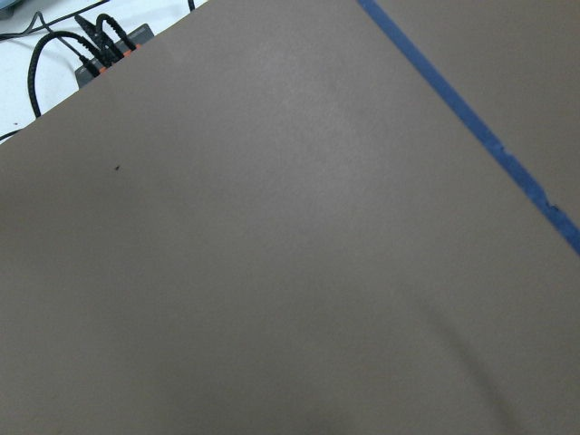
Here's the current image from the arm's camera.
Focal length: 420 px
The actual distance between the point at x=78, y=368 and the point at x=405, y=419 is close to 0.206 m.
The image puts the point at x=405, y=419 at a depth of 0.232 m.
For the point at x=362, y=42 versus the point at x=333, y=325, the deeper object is the point at x=362, y=42.
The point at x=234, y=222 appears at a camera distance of 0.279 m.
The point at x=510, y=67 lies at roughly 0.273 m from the camera.
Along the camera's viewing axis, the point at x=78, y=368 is 0.271 m out.
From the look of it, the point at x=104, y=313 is 0.278 m from the camera.
